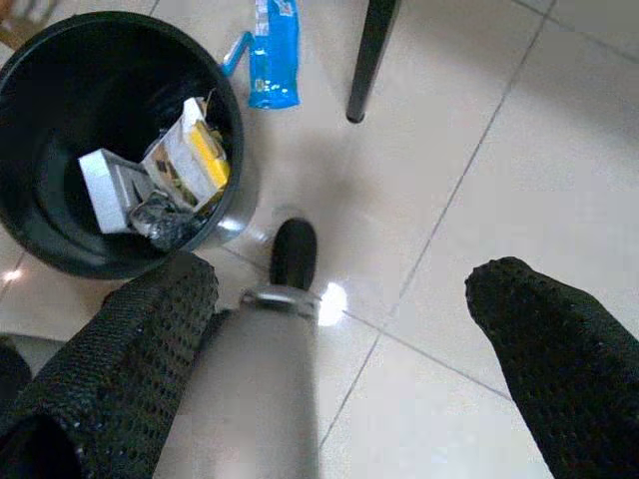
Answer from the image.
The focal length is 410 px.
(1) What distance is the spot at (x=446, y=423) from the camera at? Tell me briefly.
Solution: Close to 62.7 centimeters.
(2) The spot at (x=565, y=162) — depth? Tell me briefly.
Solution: 62.0 centimeters, roughly.
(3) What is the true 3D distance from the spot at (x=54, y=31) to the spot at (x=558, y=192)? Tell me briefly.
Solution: Close to 68.7 centimeters.
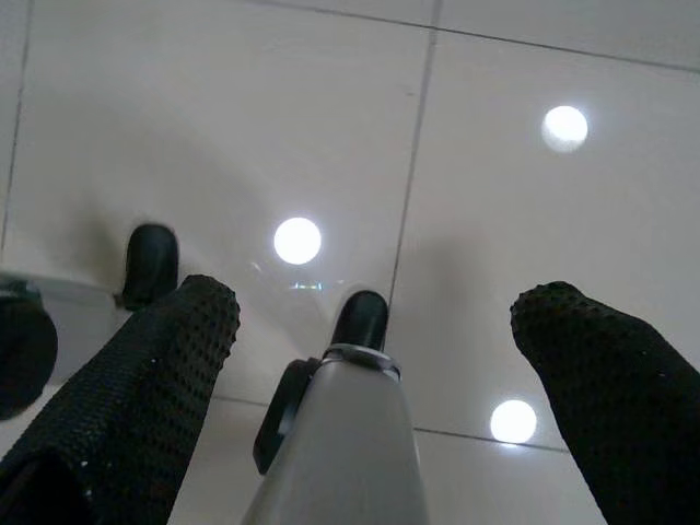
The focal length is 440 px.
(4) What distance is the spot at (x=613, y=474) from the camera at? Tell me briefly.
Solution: Close to 7.1 centimeters.
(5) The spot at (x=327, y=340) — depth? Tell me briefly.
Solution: 57.4 centimeters, roughly.
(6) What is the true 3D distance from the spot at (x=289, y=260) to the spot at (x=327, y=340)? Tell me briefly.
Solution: Close to 11.5 centimeters.
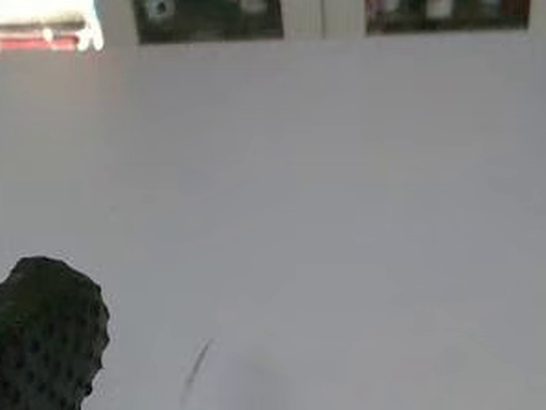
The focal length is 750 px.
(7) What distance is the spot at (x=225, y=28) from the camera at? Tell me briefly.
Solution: Close to 108.6 centimeters.
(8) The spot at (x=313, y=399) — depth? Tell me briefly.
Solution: 24.0 centimeters, roughly.
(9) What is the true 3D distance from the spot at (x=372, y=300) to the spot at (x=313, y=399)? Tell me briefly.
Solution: Close to 5.9 centimeters.
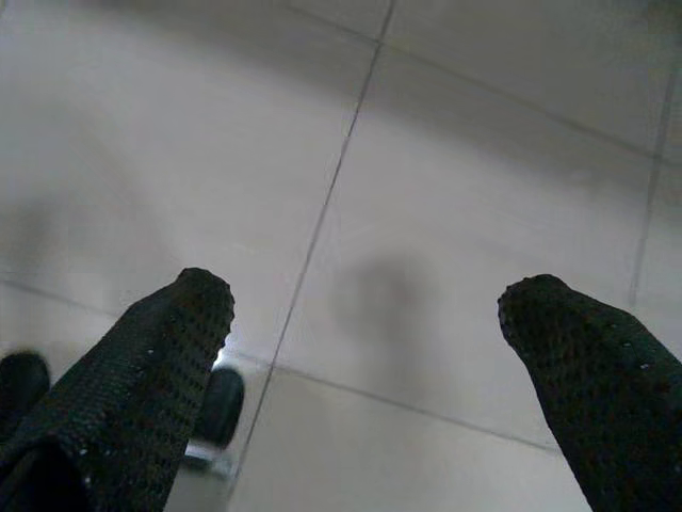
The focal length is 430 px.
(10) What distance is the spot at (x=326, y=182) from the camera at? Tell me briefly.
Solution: Close to 65.4 centimeters.
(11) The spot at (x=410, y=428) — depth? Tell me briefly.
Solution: 61.6 centimeters, roughly.
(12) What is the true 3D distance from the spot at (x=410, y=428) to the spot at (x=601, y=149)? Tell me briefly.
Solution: Close to 66.9 centimeters.
